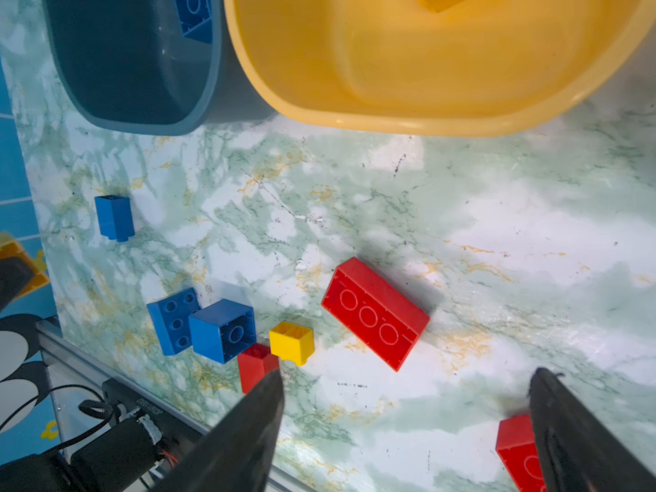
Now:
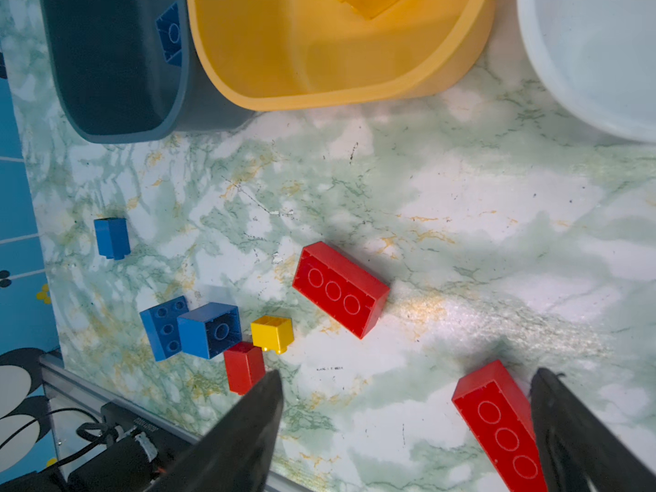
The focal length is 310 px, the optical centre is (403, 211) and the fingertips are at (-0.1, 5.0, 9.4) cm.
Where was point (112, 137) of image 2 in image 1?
[123, 124]
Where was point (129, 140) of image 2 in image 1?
[144, 131]
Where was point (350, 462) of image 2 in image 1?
[367, 476]
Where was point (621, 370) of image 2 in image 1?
out of view
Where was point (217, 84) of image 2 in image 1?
[256, 84]
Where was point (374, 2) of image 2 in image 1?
out of view
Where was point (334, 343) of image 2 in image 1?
[360, 361]
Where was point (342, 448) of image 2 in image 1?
[360, 463]
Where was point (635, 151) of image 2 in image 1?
out of view
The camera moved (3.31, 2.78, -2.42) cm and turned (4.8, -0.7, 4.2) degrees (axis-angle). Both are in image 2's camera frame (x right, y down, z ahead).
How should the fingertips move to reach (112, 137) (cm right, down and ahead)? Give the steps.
Same point in image 1: (123, 124)
Lens distortion: small
With the camera's turn undone = (123, 124) rotated by (-4.8, 0.7, -4.2) degrees = (130, 172)
Disparity in y = 172 − 137 = 35 px
Pixels from centre = 172 − 211 = -39 px
Depth = (focal length × move down − pixels from centre × move ahead) ÷ disparity = (310 × 2.78 − (-39) × (-2.42)) ÷ 35 = (861.8 − 94.38) ÷ 35 = 767.42 ÷ 35 = 21.9 cm
Right of the camera ≈ -20.8 cm
Down from the camera ≈ -4.9 cm
From the fingertips = (right, down, depth) − fingertips = (-20.8, -4.9, 21.9) − (-0.1, 5.0, 9.4) = (-20.7, -9.9, 12.5) cm
Between the fingers? no
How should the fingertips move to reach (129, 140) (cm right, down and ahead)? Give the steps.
Same point in image 1: (144, 131)
Lens distortion: small
With the camera's turn undone = (144, 131) rotated by (-4.8, 0.7, -4.2) degrees = (150, 177)
Disparity in y = 177 − 140 = 37 px
Pixels from centre = 177 − 211 = -34 px
Depth = (focal length × move down − pixels from centre × move ahead) ÷ disparity = (310 × 2.78 − (-34) × (-2.42)) ÷ 37 = (861.8 − 82.28) ÷ 37 = 779.52 ÷ 37 = 21.1 cm
Right of the camera ≈ -18.8 cm
Down from the camera ≈ -4.6 cm
From the fingertips = (right, down, depth) − fingertips = (-18.8, -4.6, 21.1) − (-0.1, 5.0, 9.4) = (-18.7, -9.6, 11.7) cm
Between the fingers? no
